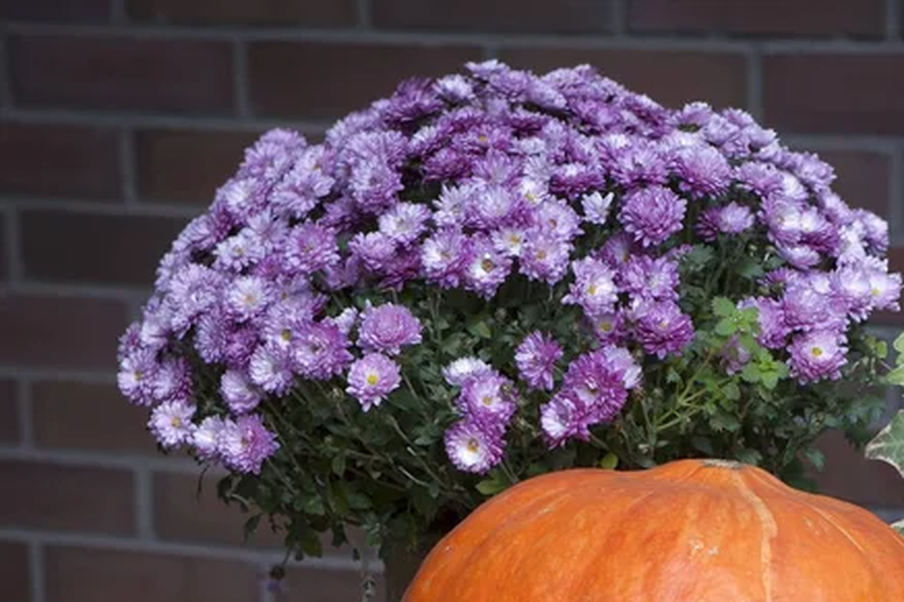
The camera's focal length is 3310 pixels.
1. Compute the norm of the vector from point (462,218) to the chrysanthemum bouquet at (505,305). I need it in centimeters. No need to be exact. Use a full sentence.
From point (462,218) to the chrysanthemum bouquet at (505,305) it is 6 cm.
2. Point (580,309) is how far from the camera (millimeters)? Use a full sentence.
The camera is separated from point (580,309) by 1880 mm.
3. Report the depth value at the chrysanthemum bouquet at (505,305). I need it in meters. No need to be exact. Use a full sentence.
The camera sees the chrysanthemum bouquet at (505,305) at a depth of 1.88 m.
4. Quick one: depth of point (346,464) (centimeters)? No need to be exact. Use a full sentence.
Point (346,464) appears at a camera distance of 192 cm.
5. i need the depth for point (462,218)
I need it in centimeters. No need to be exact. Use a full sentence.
Seen from the camera, point (462,218) lies at a depth of 185 cm.
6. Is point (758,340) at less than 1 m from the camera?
No
